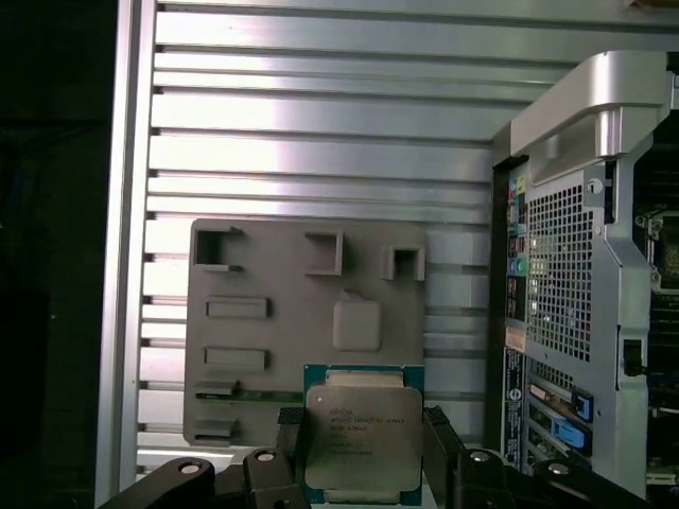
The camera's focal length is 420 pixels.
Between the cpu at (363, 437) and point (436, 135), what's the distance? about 317 mm
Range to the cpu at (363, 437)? about 151 mm
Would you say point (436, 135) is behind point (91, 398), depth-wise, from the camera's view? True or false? false
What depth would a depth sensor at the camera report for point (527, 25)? about 400 mm
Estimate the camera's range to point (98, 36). about 1229 mm
